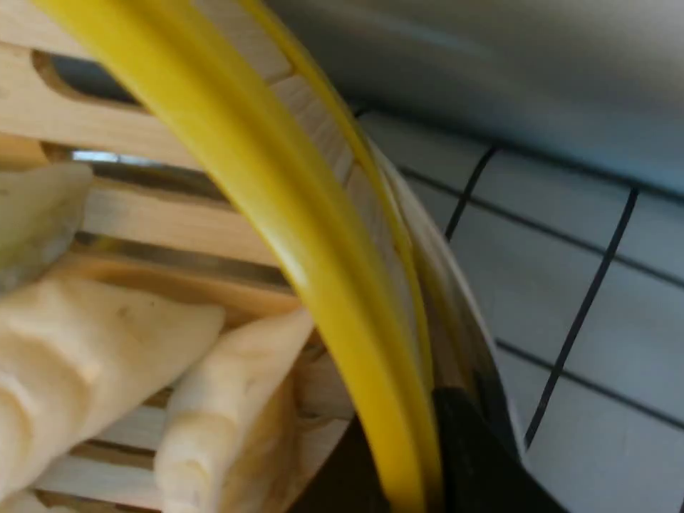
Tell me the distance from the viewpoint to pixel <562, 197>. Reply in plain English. The distance between the lens and pixel <562, 197> is 193mm.
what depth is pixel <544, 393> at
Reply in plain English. Pixel <544, 393> is at a depth of 187mm.
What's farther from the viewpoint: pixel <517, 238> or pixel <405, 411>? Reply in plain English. Between pixel <405, 411> and pixel <517, 238>, the one that lies farther from the camera is pixel <517, 238>.
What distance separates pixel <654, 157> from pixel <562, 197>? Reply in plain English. The distance of pixel <654, 157> from pixel <562, 197> is about 28mm.
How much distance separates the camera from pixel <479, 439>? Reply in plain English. Pixel <479, 439> lies at roughly 93mm from the camera.
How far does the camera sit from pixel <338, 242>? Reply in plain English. In camera coordinates, pixel <338, 242> has a depth of 69mm.
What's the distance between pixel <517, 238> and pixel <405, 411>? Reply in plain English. In the real scene, pixel <517, 238> and pixel <405, 411> are separated by 131mm, point to point.
